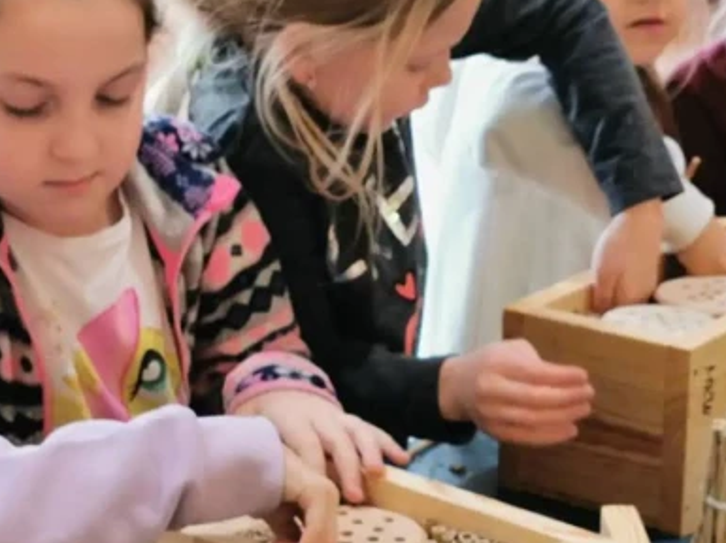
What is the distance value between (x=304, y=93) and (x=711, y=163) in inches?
28.6

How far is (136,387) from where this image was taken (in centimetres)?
127

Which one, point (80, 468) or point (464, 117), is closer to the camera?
point (80, 468)

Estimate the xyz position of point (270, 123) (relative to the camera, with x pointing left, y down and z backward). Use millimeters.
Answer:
(72, -115, -1357)

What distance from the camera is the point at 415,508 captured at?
1.10 metres

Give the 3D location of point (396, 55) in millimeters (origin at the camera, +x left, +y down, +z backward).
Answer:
(-25, -162, -1328)

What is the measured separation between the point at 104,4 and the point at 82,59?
4cm

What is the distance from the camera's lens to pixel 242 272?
51.3 inches

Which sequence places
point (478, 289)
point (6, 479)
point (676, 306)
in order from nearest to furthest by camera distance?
point (6, 479) → point (676, 306) → point (478, 289)

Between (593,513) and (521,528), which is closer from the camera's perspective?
(521,528)

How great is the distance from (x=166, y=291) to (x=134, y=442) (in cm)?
35

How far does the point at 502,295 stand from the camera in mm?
1781

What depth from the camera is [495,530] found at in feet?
3.47

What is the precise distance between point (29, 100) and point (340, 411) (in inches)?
12.0

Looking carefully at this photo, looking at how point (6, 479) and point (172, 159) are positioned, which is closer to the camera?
point (6, 479)

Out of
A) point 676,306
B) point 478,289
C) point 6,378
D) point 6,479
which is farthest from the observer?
point 478,289

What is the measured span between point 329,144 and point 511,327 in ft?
0.69

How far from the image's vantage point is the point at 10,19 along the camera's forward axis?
1110 millimetres

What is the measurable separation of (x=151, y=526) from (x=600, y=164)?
2.62 ft

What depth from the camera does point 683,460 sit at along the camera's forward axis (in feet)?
4.34

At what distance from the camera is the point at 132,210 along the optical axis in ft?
4.22

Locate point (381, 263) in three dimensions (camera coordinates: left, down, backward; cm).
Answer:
(-2, -1, -147)

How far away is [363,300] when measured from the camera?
144cm
